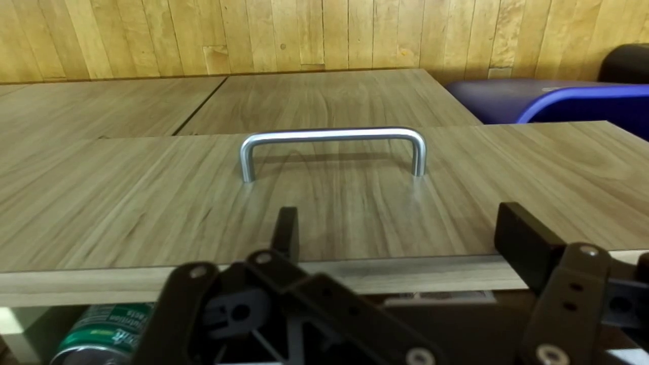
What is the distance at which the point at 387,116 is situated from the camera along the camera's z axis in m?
0.557

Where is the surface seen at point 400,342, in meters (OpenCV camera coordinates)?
(0.015, 0.032, 0.074)

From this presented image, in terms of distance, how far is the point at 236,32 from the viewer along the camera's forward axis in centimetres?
86.6

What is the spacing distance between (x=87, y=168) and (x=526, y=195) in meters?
0.261

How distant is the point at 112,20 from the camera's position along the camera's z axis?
0.851 m

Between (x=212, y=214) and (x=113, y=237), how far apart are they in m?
0.045

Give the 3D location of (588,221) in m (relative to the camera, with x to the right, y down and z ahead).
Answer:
(0.122, 0.018, 0.173)

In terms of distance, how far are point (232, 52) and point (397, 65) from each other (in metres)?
0.399

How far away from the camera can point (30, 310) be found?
0.205 metres

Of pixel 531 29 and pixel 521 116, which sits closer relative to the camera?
pixel 521 116

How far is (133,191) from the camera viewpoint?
0.689 ft

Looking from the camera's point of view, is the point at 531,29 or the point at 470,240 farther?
the point at 531,29

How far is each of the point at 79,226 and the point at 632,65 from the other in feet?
3.510

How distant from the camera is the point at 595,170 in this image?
0.707 feet

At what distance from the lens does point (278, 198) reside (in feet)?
0.652

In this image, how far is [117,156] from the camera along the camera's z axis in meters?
0.251

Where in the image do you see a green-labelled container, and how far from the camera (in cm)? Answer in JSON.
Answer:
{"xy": [107, 334], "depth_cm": 18.9}

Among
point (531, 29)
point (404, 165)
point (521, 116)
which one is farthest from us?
point (531, 29)
